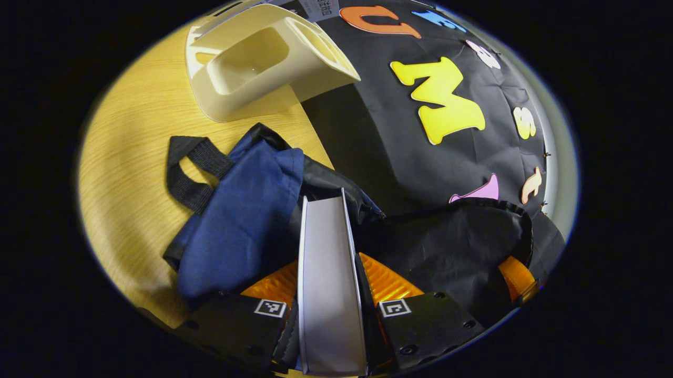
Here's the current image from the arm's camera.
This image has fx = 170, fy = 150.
1. closer to camera: the book at pixel x=328, y=279 or the bag at pixel x=247, y=226?
the book
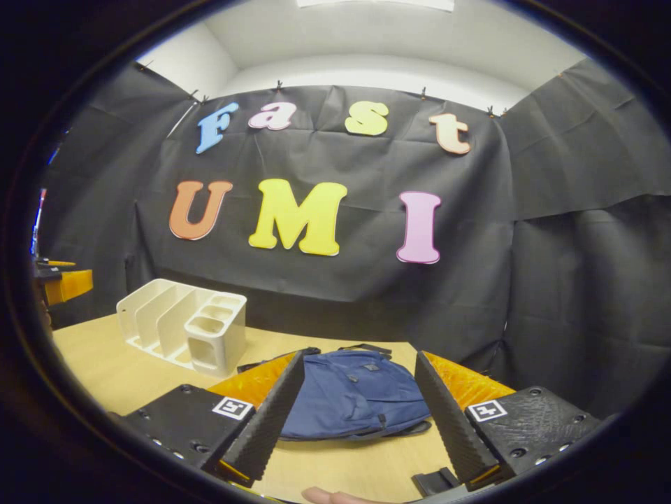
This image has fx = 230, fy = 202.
2. closer to camera: the dark blue schoolbag at pixel x=354, y=392 or the spot at pixel x=458, y=152?
the dark blue schoolbag at pixel x=354, y=392
